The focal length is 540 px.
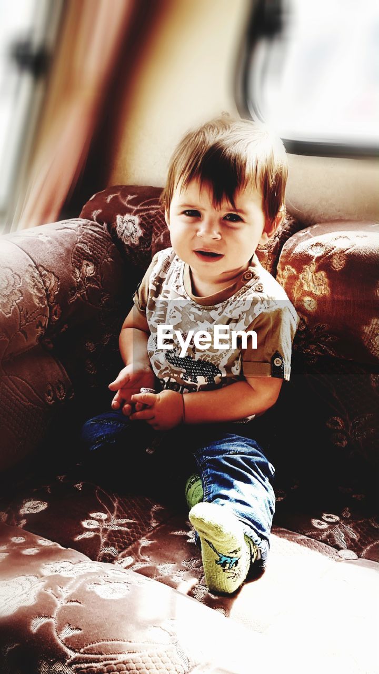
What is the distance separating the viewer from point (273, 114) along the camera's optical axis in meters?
0.76

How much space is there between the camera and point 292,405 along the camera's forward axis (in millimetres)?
765

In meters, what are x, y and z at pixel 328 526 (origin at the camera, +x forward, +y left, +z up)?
(0.69, -0.18, -0.24)

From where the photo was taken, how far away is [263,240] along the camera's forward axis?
0.73 metres

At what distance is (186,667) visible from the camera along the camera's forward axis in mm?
452

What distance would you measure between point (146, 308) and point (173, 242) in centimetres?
12

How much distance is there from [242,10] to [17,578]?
749 mm

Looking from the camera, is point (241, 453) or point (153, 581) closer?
point (153, 581)

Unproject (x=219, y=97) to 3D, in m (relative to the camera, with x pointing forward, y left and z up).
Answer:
(0.78, -0.04, 0.34)

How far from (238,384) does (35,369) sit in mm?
293

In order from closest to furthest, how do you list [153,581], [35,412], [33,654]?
[33,654] < [153,581] < [35,412]

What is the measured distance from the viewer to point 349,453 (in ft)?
2.51

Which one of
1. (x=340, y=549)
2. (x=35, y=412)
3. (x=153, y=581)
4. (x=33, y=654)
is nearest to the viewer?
(x=33, y=654)

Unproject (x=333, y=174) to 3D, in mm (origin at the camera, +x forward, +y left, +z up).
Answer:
(765, -204, 230)

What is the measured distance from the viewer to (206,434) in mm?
715

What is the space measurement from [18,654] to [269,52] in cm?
75

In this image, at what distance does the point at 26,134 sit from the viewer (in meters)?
0.87

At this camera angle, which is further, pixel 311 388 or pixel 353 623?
pixel 311 388

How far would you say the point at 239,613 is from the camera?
21.6 inches

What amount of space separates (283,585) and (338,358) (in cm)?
31

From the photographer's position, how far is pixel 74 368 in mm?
821

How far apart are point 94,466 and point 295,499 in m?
0.28

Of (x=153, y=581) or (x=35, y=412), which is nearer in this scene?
(x=153, y=581)
